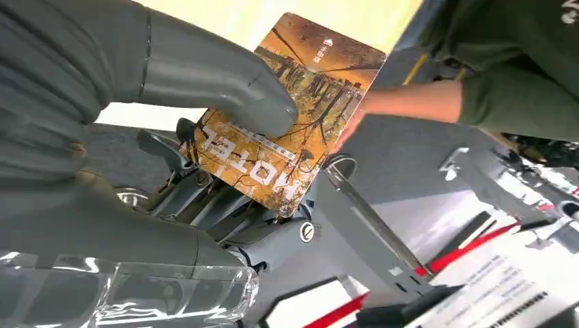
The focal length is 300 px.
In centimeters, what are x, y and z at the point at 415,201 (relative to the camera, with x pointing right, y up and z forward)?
(144.4, -40.7, 339.1)

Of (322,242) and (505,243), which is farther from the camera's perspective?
(505,243)

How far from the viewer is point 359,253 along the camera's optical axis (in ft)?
3.865

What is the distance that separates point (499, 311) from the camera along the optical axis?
4.933 meters

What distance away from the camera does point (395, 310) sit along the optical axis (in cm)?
100.7

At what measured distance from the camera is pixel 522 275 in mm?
4779

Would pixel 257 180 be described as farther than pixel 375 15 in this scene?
No

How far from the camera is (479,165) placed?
2978 millimetres

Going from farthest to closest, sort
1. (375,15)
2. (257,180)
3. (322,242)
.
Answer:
(322,242) > (375,15) > (257,180)

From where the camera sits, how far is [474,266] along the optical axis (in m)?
5.332

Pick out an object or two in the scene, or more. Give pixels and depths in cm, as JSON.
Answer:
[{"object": "card", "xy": [319, 102], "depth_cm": 12.4}]

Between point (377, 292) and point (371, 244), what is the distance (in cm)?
19.6

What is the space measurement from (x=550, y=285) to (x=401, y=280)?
16.755ft

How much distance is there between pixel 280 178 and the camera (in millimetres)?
120

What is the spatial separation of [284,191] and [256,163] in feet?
0.053

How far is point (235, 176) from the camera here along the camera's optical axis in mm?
120

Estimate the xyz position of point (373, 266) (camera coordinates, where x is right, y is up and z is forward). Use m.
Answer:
(0.324, -0.388, 1.139)

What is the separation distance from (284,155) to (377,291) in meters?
1.152
